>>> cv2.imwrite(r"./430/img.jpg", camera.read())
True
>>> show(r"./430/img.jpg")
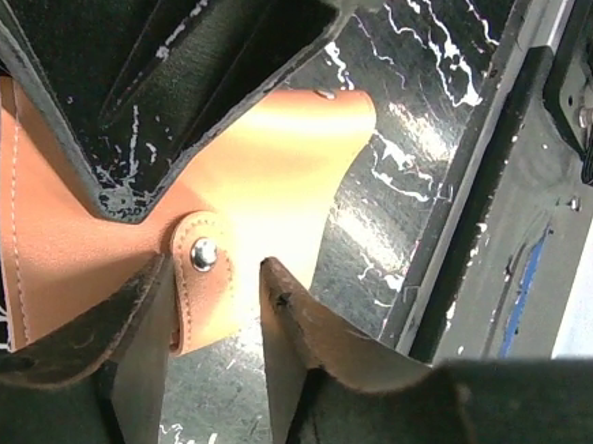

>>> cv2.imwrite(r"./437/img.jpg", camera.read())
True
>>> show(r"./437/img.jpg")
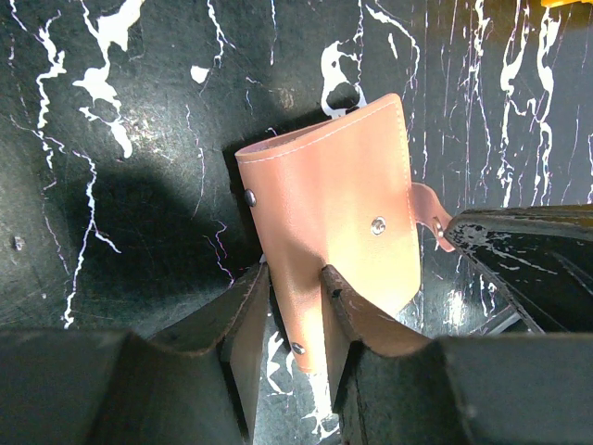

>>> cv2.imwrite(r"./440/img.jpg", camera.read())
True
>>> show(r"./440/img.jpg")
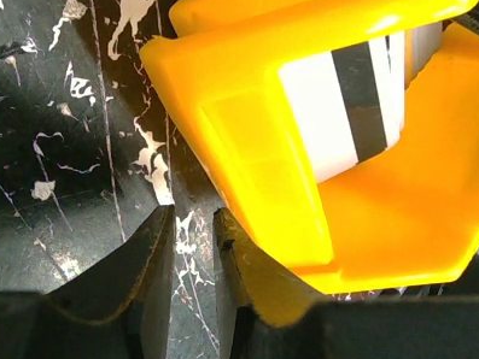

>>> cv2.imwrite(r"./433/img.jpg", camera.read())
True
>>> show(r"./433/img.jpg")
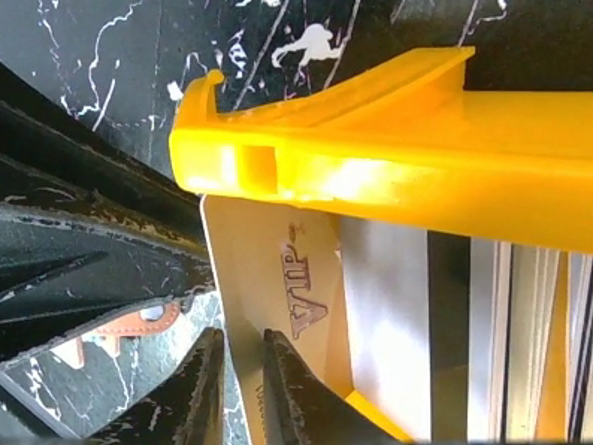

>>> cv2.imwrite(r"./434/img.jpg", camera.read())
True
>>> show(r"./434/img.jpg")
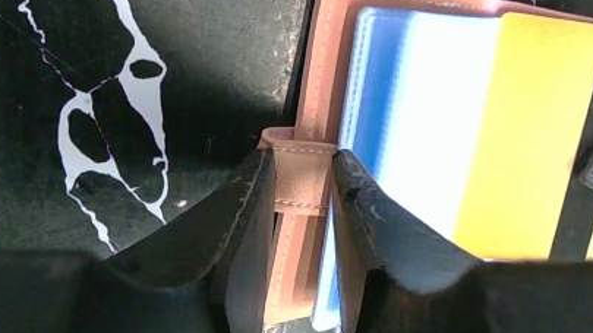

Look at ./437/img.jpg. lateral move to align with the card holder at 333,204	right by 1.6 centimetres
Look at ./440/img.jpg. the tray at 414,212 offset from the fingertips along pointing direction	1.5 centimetres
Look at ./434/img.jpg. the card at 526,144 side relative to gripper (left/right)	right
